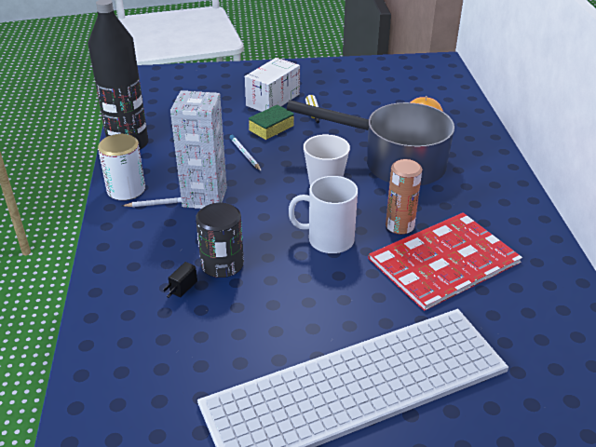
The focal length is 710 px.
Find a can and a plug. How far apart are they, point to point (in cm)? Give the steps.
Can: pixel (403, 196), depth ≈ 124.4 cm
Plug: pixel (182, 279), depth ≈ 115.4 cm
Offset across the image ≈ 39.6 cm
Depth offset = 124.4 − 115.4 = 9.0 cm
Straight-line distance = √(offset across the image² + depth offset²) = √(39.6² + 9.0²) = 40.6 cm
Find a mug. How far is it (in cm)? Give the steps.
Position in the image: (330, 217)
Edge pixels: (319, 250), (325, 176)
Span in pixels = √((325 − 319)² + (250 − 176)²) = 74 px
Actual span ≈ 13.1 cm
Depth = focal length × actual span / span in pixels = 710 × 13.1 / 74 = 125.7 cm
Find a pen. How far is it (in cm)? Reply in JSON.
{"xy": [154, 202], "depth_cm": 136.2}
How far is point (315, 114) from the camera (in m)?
1.431
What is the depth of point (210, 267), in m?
1.195
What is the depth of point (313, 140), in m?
1.398
